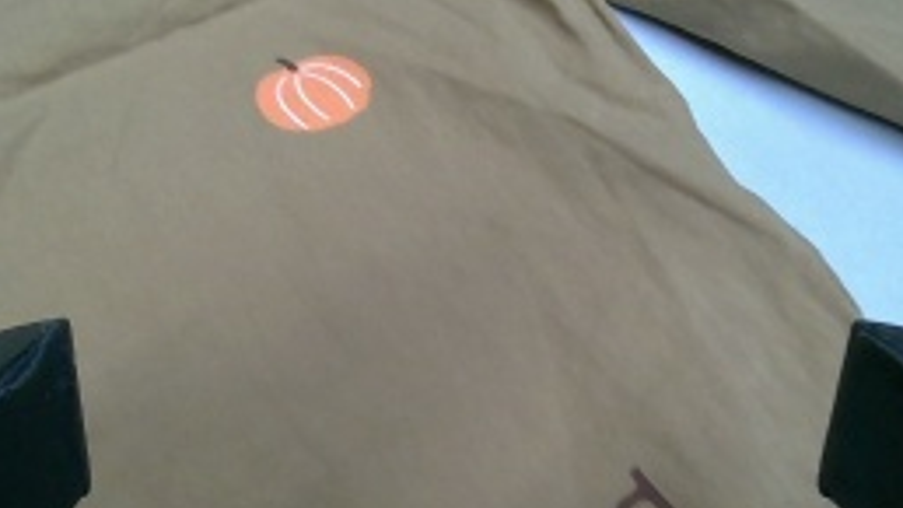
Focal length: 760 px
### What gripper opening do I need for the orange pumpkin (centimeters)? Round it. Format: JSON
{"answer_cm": 3}

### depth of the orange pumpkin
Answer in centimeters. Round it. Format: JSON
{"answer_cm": 18}

